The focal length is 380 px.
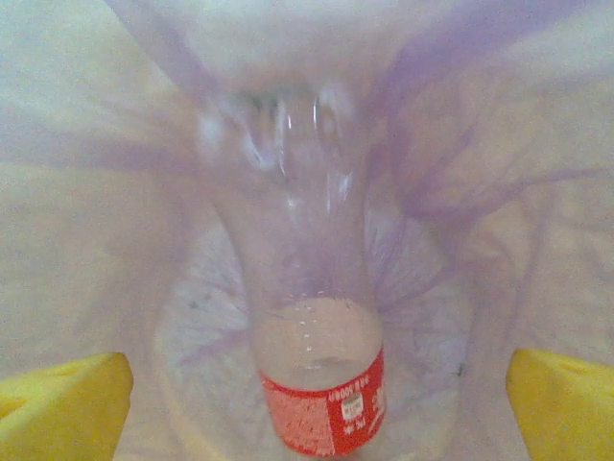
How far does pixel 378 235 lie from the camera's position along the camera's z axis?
0.881 feet

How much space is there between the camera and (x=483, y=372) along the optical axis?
0.832 feet

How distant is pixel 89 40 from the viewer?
11.91 inches

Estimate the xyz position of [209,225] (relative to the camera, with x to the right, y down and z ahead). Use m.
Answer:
(-0.076, -0.004, 0.279)

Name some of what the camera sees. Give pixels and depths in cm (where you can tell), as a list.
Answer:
- translucent pink bag liner (480, 240): 26.2 cm
- red label (309, 419)

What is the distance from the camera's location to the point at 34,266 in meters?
0.286

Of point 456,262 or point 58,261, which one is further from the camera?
point 58,261

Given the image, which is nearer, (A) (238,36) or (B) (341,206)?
(B) (341,206)

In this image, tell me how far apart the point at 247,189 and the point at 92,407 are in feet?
0.679

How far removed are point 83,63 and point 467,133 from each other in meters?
0.305

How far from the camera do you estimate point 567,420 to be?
72 millimetres

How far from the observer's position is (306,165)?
270mm

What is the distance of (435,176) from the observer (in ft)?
0.885

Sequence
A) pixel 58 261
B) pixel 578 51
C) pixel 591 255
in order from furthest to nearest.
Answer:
pixel 58 261 → pixel 578 51 → pixel 591 255

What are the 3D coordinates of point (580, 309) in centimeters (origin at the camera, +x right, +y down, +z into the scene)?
(18.1, 5.3, 25.0)

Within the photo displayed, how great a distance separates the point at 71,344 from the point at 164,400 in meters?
0.083

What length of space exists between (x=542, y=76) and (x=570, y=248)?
123 mm

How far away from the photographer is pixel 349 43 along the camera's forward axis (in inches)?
11.23
